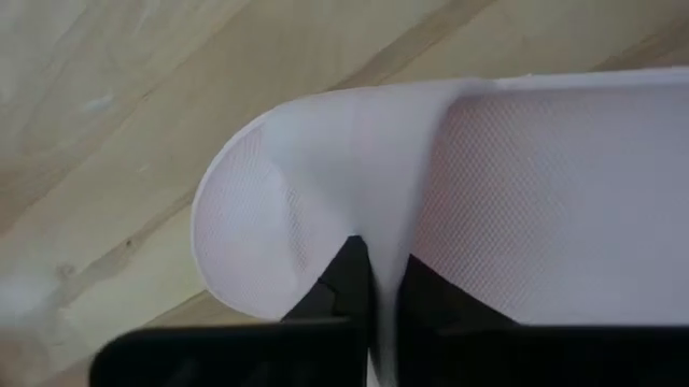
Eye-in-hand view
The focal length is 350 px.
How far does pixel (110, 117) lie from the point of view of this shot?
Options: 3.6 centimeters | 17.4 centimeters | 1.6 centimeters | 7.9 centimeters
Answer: 17.4 centimeters
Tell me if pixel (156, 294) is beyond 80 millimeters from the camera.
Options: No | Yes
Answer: Yes
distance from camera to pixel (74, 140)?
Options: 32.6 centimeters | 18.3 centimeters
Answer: 18.3 centimeters
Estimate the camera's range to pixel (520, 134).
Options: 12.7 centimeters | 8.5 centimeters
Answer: 12.7 centimeters
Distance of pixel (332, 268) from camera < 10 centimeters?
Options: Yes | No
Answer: Yes
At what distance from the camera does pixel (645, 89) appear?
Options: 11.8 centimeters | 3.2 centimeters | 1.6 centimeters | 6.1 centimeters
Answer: 11.8 centimeters
